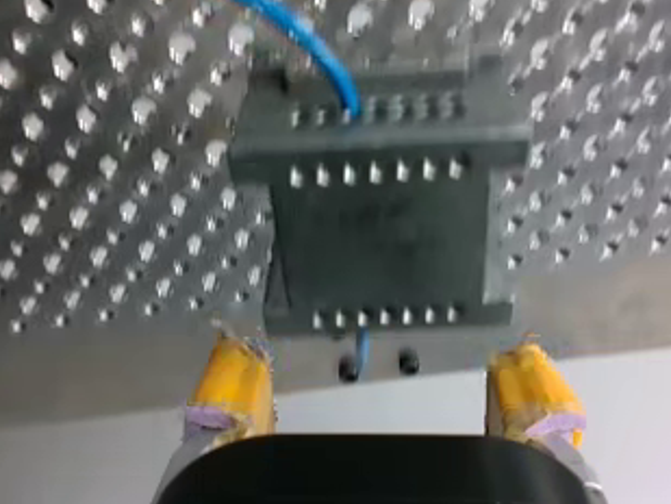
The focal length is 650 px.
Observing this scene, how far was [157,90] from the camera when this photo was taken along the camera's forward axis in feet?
0.764

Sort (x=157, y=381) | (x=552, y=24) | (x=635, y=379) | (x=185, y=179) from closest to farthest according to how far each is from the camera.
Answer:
(x=552, y=24)
(x=185, y=179)
(x=157, y=381)
(x=635, y=379)

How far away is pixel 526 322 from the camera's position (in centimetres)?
29.8

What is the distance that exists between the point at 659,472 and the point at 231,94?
708 millimetres

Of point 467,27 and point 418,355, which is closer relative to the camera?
point 467,27

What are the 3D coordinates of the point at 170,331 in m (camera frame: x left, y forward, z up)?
(0.075, 0.302, -0.036)

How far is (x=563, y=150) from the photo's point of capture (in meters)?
0.246

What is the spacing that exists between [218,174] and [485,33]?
11.0 cm

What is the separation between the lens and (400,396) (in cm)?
72.9

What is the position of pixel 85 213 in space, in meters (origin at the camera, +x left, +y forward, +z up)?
(0.098, 0.264, 0.015)

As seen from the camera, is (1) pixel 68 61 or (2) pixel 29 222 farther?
(2) pixel 29 222

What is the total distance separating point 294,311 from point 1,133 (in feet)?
0.534

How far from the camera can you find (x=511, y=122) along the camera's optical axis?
0.108 meters

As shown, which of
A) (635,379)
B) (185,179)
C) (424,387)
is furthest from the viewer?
(635,379)

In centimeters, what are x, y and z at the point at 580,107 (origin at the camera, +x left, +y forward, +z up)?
(-8.9, 23.5, 5.2)

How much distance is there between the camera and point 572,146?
24.4 cm

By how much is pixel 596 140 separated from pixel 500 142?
0.153 meters

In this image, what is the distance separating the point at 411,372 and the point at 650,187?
135mm

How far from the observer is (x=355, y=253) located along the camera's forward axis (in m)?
0.128

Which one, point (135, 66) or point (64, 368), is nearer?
point (135, 66)

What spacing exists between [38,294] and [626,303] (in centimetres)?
25.9

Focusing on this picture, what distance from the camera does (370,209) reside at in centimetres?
12.1

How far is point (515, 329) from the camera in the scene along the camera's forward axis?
0.986 feet
